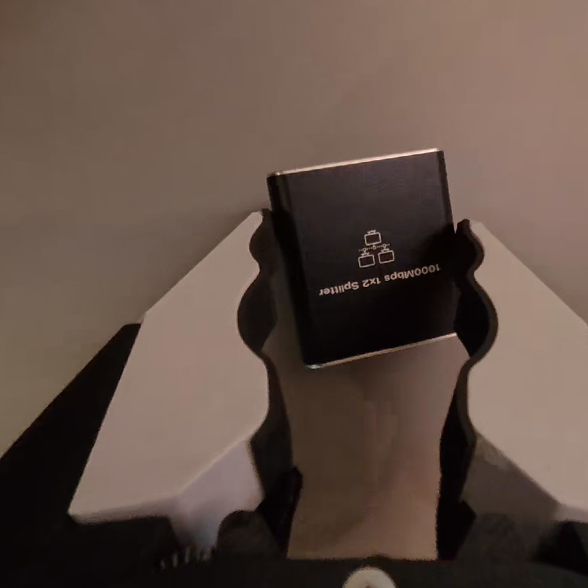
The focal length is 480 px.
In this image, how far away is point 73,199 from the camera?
184 mm

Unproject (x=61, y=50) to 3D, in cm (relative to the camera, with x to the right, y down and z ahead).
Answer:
(-8.0, -8.8, 18.3)

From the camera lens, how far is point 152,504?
6.7cm

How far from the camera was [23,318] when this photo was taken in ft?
0.613

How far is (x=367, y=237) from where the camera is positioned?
0.136 meters

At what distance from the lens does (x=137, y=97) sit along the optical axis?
181mm

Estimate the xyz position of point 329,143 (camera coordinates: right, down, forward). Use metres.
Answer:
(0.015, -0.056, 0.174)

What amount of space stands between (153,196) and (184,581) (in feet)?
0.483

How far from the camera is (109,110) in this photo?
7.17 inches

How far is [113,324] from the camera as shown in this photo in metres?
0.184

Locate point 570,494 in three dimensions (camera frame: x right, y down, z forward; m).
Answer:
(0.037, 0.026, 0.060)

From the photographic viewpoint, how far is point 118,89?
0.182m

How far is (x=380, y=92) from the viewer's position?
172 millimetres
